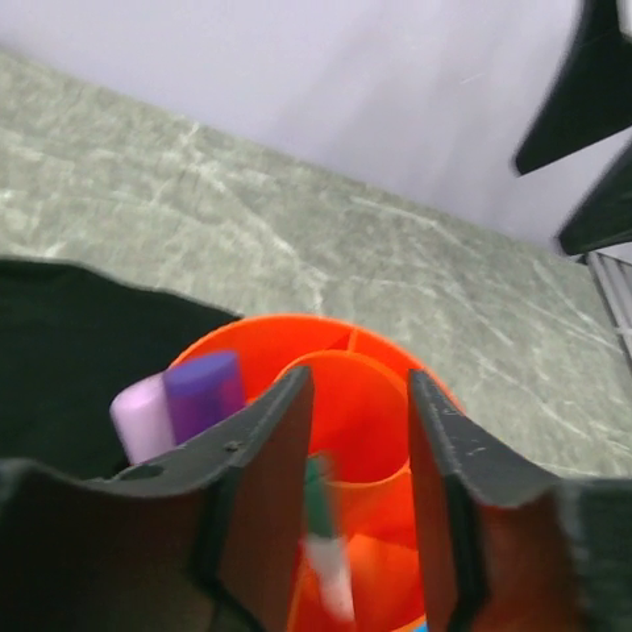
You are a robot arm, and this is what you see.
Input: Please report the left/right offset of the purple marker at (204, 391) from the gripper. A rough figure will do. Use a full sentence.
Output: The lateral shift required before the jaws line up with the purple marker at (204, 391) is 5 cm to the left.
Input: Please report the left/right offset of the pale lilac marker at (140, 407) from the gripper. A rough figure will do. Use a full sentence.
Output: The lateral shift required before the jaws line up with the pale lilac marker at (140, 407) is 7 cm to the left.
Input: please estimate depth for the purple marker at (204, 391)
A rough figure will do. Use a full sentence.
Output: The distance between the lens and the purple marker at (204, 391) is 16 cm.
